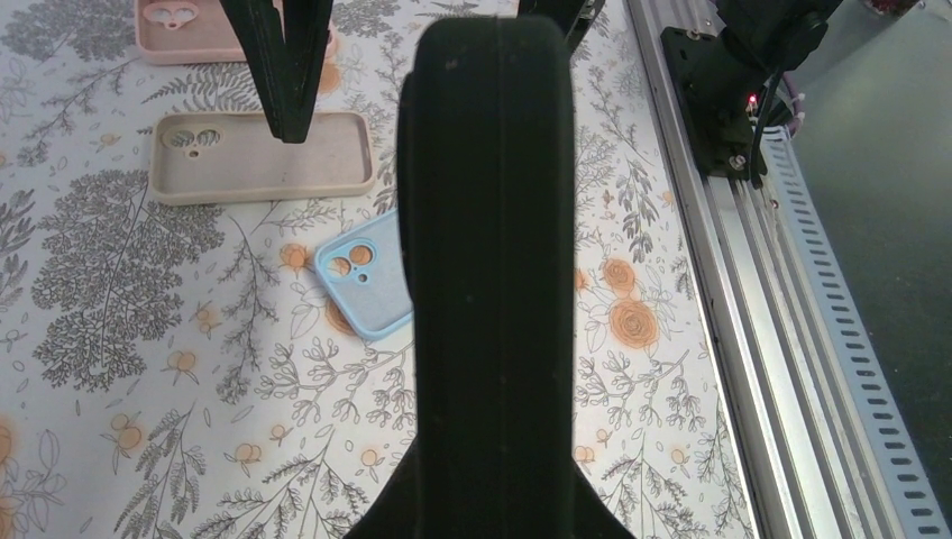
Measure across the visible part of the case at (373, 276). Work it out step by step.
Real span: about 7.7 cm
Opposite edges: (350, 231), (399, 326)
Span in the image = sqrt((399 - 350)^2 + (326 - 231)^2) = 107 px
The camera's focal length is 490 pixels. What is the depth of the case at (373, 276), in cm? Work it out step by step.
Depth = focal length * real span / span in the image = 490 * 7.7 / 107 = 35.3 cm
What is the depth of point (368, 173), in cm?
37.3
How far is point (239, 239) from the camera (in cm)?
33.1
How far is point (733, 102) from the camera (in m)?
0.466
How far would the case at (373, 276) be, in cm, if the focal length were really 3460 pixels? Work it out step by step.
Depth = focal length * real span / span in the image = 3460 * 7.7 / 107 = 249.0 cm
